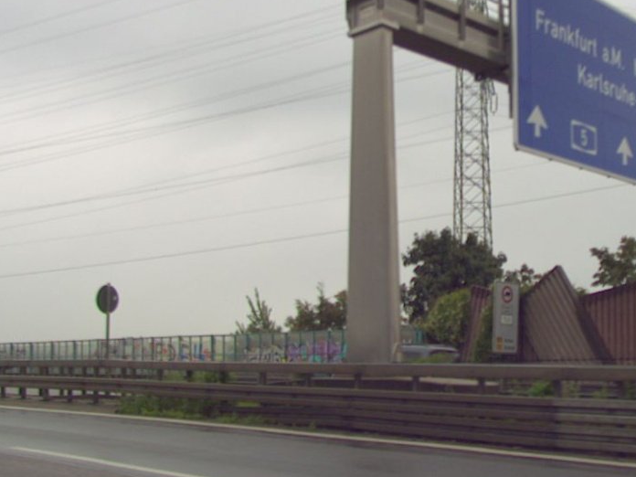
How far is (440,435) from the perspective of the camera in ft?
43.4

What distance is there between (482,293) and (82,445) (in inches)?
1137

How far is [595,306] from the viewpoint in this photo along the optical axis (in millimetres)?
36396

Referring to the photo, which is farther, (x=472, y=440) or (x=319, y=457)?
(x=472, y=440)

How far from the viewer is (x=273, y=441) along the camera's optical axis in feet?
45.7

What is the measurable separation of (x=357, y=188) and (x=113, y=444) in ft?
20.6

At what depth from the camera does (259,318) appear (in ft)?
200

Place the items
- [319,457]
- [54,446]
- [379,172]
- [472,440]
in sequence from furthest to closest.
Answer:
[379,172] > [54,446] > [472,440] > [319,457]

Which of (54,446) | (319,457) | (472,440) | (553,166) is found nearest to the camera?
(319,457)

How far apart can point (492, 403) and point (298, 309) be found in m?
47.6

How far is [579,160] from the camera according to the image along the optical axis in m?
20.6

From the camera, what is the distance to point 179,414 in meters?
18.7

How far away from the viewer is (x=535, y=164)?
19.8 m

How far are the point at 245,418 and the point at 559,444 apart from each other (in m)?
7.18

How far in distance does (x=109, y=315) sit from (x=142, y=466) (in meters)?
13.6

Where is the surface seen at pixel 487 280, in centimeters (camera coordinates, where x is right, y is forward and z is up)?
(880, 4641, -207)

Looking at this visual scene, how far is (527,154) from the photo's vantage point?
63.3ft

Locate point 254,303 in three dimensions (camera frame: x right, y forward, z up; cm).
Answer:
(-409, 6104, -427)

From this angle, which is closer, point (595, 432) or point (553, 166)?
point (595, 432)

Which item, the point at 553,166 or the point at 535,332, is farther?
the point at 535,332

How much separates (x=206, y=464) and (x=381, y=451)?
291 centimetres

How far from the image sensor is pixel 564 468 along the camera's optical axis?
1114 cm

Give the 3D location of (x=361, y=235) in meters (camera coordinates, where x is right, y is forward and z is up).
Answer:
(0.83, 16.91, 0.05)
